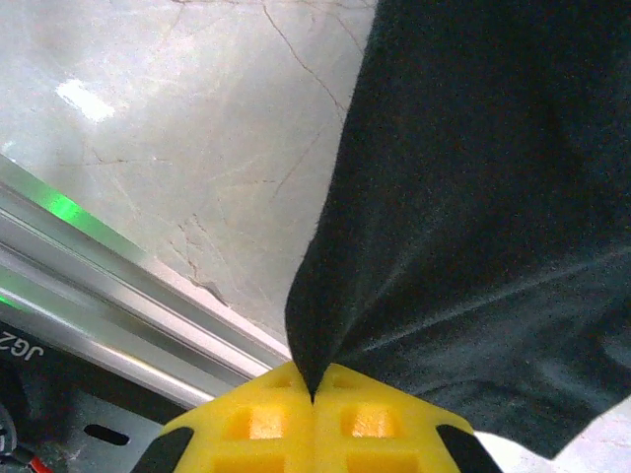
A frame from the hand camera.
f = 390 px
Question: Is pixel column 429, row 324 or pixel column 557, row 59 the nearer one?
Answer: Of pixel column 429, row 324 and pixel column 557, row 59, the one in front from the camera's view is pixel column 557, row 59.

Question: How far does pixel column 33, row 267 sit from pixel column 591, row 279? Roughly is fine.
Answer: Measured point to point, pixel column 591, row 279 and pixel column 33, row 267 are 0.18 m apart.

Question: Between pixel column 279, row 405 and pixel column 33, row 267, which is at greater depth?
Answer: Comparing how far pixel column 279, row 405 and pixel column 33, row 267 are from the camera, the farther is pixel column 33, row 267.

